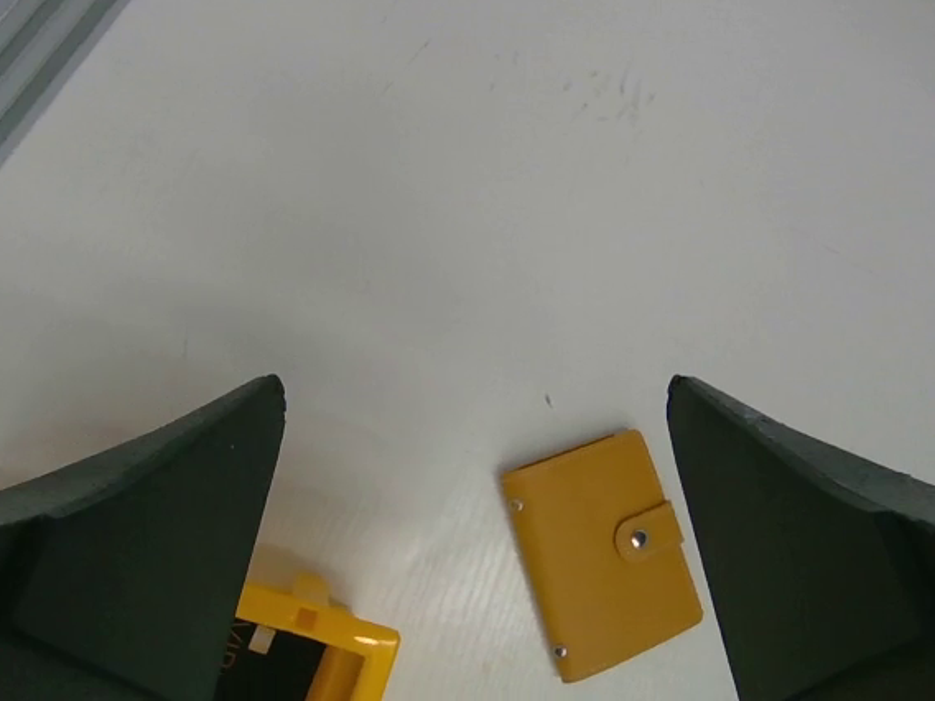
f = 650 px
The wallet appears at a camera distance of 31.9 centimeters.
The breadth of the wallet is about 8.2 centimeters.
